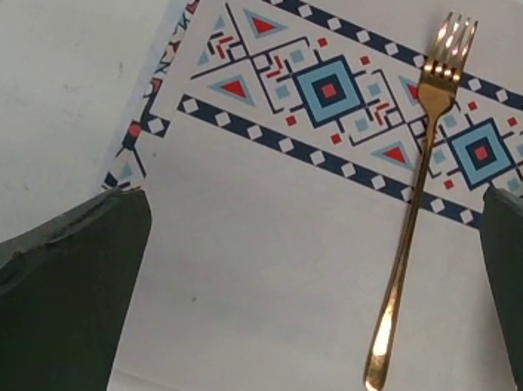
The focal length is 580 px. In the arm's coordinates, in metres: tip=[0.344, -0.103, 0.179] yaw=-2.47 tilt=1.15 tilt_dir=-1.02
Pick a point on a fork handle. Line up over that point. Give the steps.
Fork handle: at (382, 345)
Where the gripper would land: (231, 244)
Offset right in the picture ≈ 0.081 m
Offset up in the picture ≈ -0.051 m
Picture right, in the arm's axes = (cos(yaw), sin(yaw)) = (cos(-2.47), sin(-2.47)) = (-0.783, -0.622)
Picture up, in the arm's axes = (-sin(yaw), cos(yaw)) = (0.622, -0.783)
Move = offset right × picture right + offset up × picture up = 0.081 × (-0.783, -0.622) + (-0.051) × (0.622, -0.783) = (-0.095, -0.010) m
New position = tip + move = (0.344, -0.103) + (-0.095, -0.010) = (0.249, -0.113) m
Distance to move = √((-0.095)² + (-0.010)²) = 0.096 m
Lined up already (within 0.02 m)? 0.096 ≥ 0.02, so no
